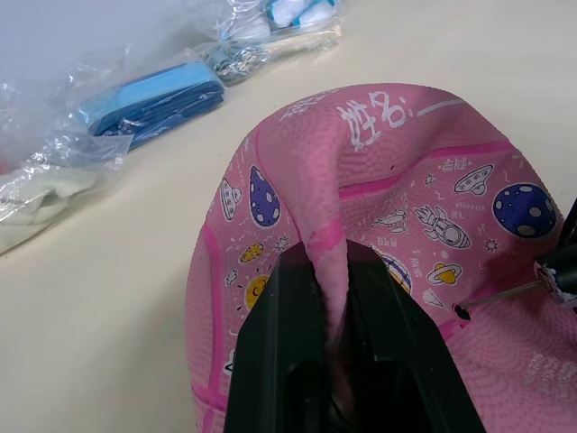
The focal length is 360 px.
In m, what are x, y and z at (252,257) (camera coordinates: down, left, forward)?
(0.013, 0.012, 0.117)

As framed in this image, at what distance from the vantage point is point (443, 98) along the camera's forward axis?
12.3cm

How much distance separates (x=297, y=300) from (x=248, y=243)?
0.196 ft

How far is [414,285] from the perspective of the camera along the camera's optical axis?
12.8 centimetres

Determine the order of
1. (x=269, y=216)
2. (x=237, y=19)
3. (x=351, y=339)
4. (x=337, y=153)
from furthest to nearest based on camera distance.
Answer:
(x=237, y=19)
(x=269, y=216)
(x=337, y=153)
(x=351, y=339)

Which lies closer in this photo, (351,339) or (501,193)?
(351,339)

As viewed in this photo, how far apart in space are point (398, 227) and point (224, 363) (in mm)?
79

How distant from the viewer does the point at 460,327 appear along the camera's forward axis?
12.7 centimetres

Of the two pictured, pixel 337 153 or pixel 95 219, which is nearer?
pixel 337 153

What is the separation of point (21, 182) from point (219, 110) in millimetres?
241

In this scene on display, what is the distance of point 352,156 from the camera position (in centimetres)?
10.6

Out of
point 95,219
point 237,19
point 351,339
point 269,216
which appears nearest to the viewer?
point 351,339

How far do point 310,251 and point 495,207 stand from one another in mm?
101

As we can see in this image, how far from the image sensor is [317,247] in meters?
0.07

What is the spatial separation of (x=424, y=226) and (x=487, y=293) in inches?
1.32

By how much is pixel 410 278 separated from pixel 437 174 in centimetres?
4.2

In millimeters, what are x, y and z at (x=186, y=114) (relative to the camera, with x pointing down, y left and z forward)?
(-142, 139, 477)

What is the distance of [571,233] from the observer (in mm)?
110

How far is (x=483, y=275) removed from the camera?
0.13 meters

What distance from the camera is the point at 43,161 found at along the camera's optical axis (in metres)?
0.35

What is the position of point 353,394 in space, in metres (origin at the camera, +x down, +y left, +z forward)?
(0.033, -0.012, 0.066)

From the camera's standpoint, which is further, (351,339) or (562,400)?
(562,400)

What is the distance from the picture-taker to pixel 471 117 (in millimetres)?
132
